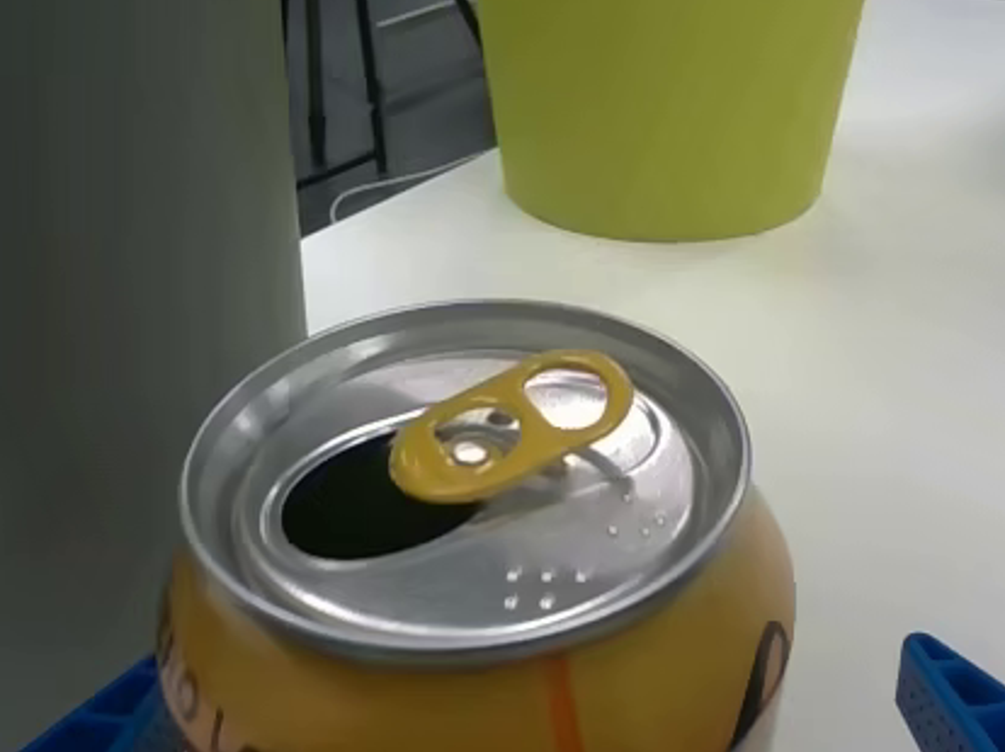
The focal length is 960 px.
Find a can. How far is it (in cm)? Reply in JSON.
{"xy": [477, 716], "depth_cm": 7.6}
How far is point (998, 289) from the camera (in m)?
0.376
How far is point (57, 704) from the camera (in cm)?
20.1
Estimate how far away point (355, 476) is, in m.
0.095
